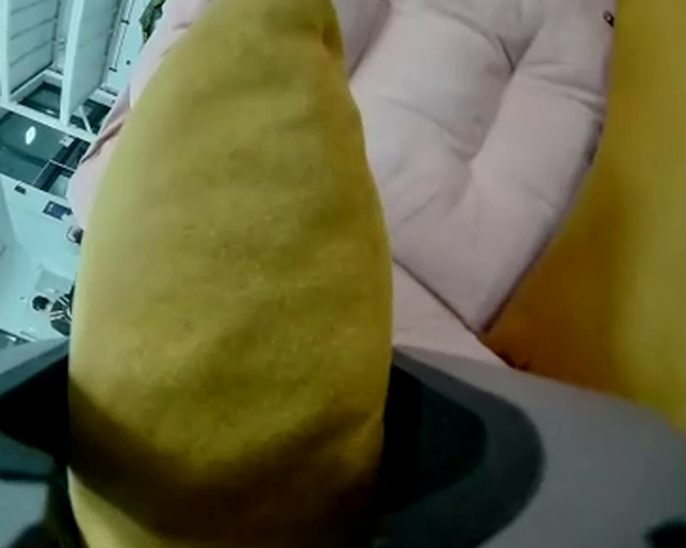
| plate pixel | not in frame |
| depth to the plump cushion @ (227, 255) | 5.4 cm |
